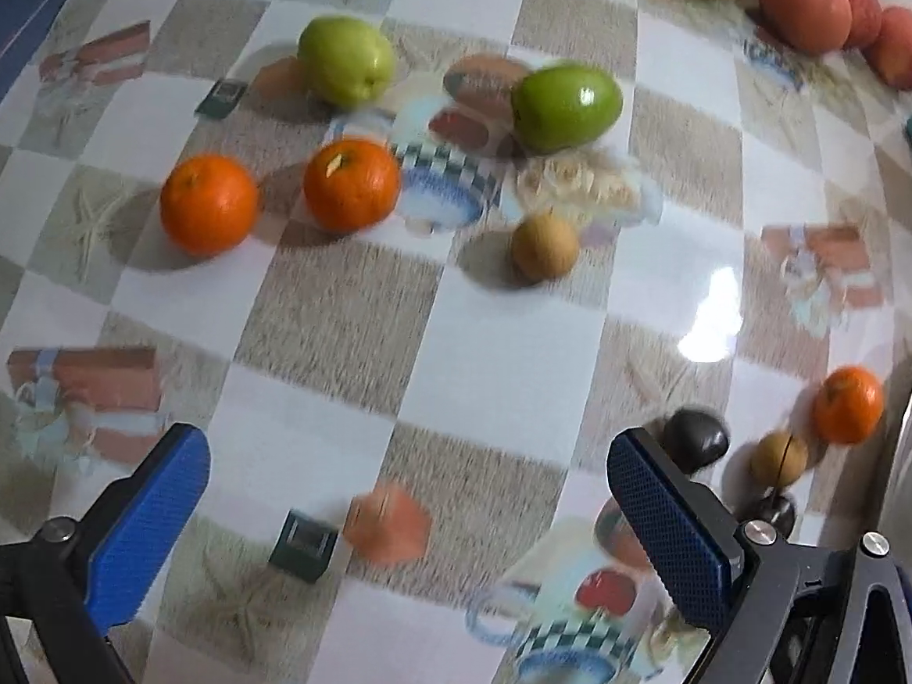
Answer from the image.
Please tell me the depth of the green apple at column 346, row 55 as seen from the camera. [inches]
6.9 in
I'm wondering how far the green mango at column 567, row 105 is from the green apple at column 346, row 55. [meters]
0.089 m
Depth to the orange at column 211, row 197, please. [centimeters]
16.1 cm
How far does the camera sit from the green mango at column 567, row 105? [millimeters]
169 mm
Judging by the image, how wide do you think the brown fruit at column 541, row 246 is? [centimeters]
2.5 cm
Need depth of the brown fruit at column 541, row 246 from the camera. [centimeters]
16.3 cm
